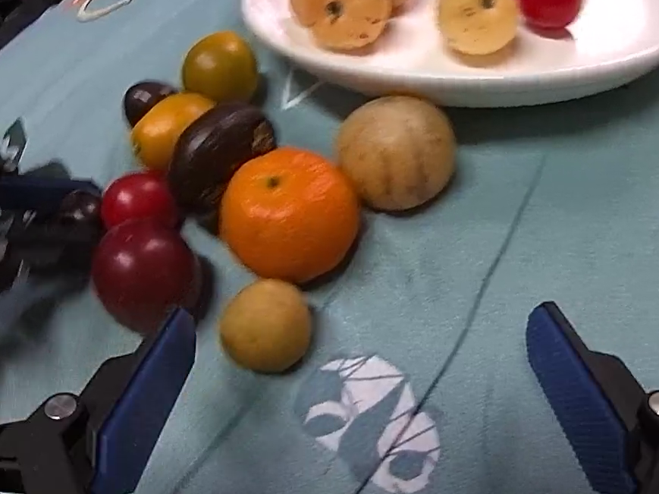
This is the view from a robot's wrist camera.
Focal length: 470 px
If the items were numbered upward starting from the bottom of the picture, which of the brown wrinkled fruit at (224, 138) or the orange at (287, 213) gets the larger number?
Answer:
the brown wrinkled fruit
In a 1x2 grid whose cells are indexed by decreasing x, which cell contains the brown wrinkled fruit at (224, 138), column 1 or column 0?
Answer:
column 1
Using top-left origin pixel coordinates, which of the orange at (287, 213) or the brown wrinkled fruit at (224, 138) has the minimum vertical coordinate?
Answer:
the brown wrinkled fruit
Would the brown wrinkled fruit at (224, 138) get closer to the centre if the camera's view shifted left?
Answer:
yes
